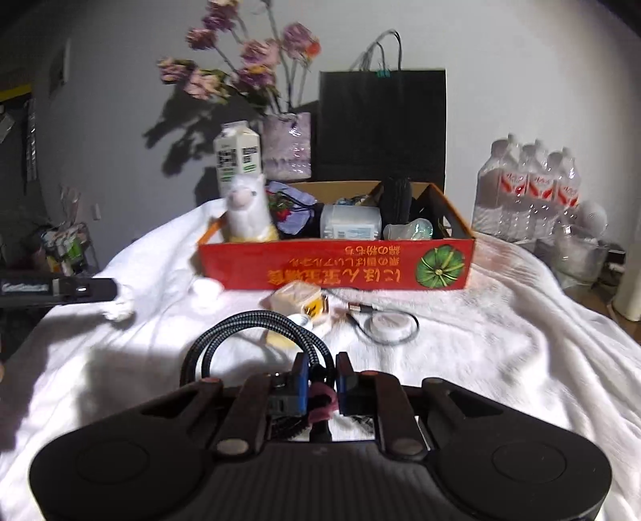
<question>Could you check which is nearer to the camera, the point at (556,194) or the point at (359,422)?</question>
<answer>the point at (359,422)</answer>
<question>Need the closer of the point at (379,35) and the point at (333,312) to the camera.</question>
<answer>the point at (333,312)</answer>
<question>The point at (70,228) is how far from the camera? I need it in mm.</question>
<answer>around 1212 millimetres</answer>
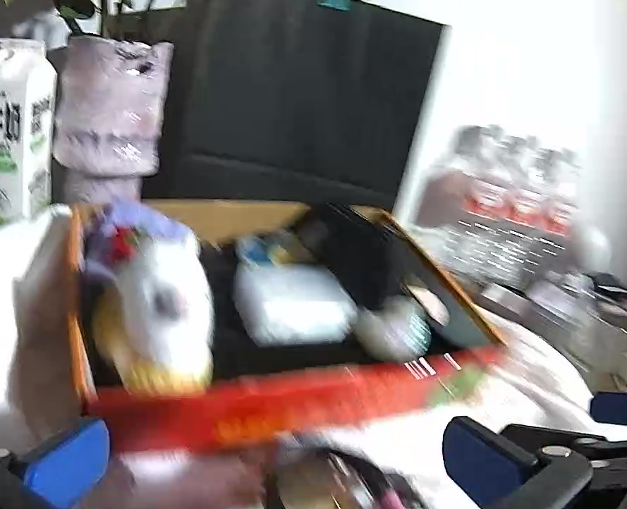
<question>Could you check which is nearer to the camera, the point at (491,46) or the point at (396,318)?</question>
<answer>the point at (396,318)</answer>
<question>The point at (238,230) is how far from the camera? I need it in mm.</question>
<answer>around 497 millimetres</answer>
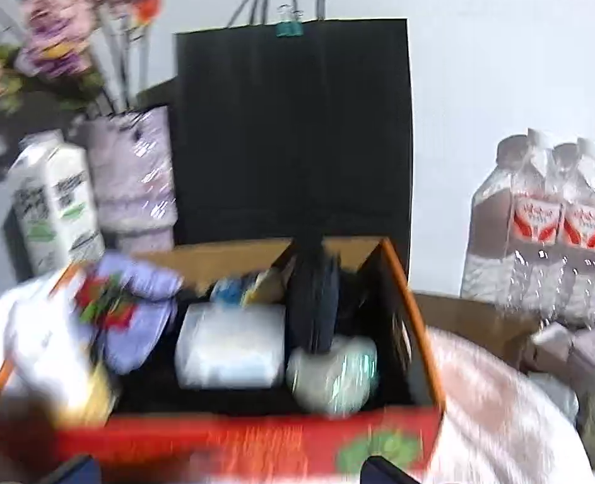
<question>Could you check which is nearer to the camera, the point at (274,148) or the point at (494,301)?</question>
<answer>the point at (274,148)</answer>
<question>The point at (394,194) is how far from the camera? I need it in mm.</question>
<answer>around 445 millimetres</answer>
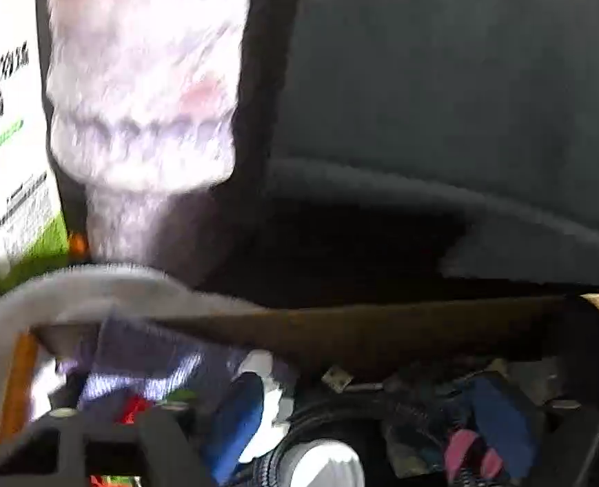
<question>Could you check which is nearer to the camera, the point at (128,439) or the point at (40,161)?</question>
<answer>the point at (128,439)</answer>
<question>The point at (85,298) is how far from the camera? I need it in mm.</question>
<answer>around 238 millimetres</answer>
